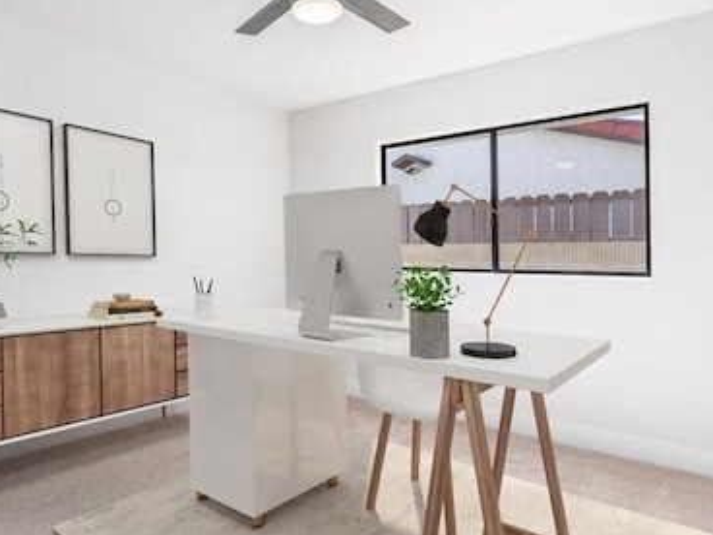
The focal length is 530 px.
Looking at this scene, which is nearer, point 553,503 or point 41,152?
point 553,503

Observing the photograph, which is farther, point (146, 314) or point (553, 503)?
point (146, 314)

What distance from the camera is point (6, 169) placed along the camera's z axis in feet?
9.48

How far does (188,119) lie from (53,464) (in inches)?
101

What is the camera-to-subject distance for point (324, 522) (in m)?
2.39

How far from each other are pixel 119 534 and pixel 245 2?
271 cm

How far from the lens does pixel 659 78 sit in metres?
3.35

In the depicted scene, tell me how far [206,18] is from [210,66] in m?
0.76

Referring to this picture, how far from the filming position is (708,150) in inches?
127

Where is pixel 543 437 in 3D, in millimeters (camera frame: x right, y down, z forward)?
(630, 584, 1912)

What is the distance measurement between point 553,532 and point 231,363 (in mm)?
1610

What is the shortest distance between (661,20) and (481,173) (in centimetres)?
137

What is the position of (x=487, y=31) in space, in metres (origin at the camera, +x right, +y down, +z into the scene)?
(0.77, -1.43, 3.36)

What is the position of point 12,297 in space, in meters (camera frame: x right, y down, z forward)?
(-2.04, 0.18, 2.94)

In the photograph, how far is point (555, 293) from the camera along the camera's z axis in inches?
147

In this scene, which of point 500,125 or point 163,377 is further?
point 500,125

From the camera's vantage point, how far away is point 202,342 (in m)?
2.43

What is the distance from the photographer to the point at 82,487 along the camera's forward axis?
8.68ft

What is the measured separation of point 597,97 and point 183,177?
2889 millimetres

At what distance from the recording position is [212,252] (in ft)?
13.8

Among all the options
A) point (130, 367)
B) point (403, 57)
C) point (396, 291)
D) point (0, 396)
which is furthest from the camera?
point (403, 57)

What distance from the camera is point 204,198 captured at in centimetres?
416

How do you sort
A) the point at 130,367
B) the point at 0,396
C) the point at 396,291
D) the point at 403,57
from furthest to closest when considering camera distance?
the point at 403,57 > the point at 130,367 > the point at 0,396 > the point at 396,291
